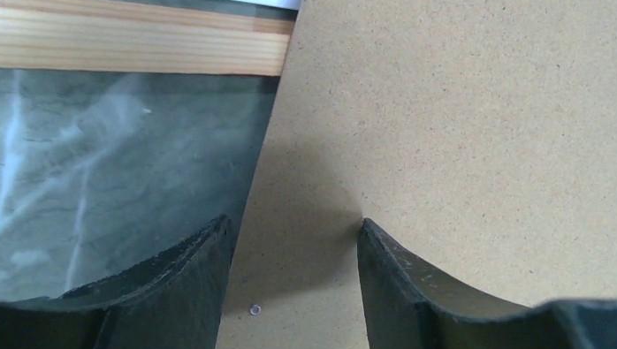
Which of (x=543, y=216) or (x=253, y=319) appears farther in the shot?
(x=543, y=216)

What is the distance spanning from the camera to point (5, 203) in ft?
0.36

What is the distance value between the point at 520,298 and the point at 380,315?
126mm

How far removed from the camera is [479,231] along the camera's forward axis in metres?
0.17

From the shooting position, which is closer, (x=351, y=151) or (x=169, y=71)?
(x=169, y=71)

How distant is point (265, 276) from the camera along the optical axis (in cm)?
14.8

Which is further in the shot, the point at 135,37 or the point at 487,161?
the point at 487,161

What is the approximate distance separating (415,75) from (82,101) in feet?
0.38

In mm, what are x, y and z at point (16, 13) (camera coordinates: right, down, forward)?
(-69, -38, 90)

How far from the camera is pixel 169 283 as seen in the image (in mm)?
83

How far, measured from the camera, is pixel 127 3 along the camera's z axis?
116 mm

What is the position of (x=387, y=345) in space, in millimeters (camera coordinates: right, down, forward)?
(19, 42, 92)

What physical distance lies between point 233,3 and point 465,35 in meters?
0.09

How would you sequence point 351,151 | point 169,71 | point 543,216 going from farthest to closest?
point 543,216, point 351,151, point 169,71

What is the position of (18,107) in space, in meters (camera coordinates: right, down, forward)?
(-0.082, -0.019, 0.107)

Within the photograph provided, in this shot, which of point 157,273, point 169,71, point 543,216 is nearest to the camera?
point 157,273

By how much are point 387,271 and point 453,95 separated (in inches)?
3.54

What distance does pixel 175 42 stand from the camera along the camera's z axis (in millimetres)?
112

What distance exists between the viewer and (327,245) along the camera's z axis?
0.15 meters

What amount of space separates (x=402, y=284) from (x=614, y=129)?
16.9 centimetres

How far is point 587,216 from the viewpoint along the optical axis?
189 mm

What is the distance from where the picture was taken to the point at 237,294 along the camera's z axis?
0.486 ft

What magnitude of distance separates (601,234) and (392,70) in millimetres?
149
